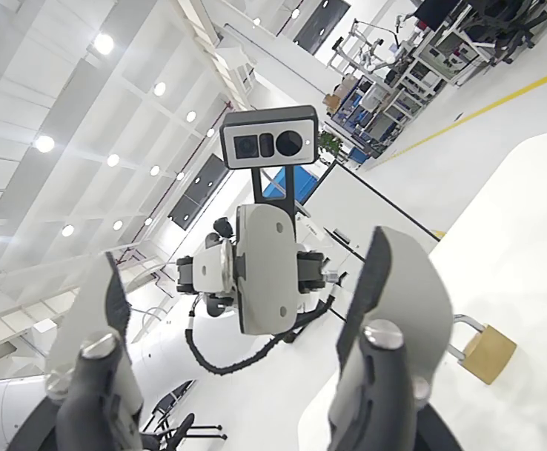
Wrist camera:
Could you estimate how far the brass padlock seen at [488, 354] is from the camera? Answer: roughly 12.5 in
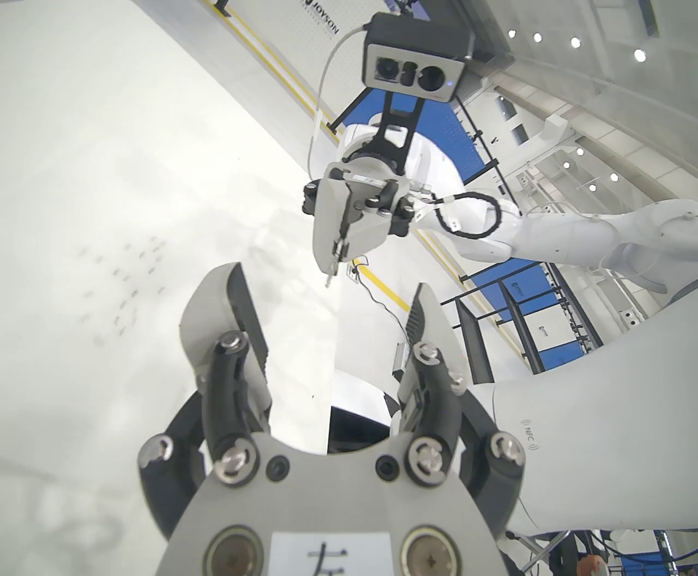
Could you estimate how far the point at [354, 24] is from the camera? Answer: roughly 83.8 in
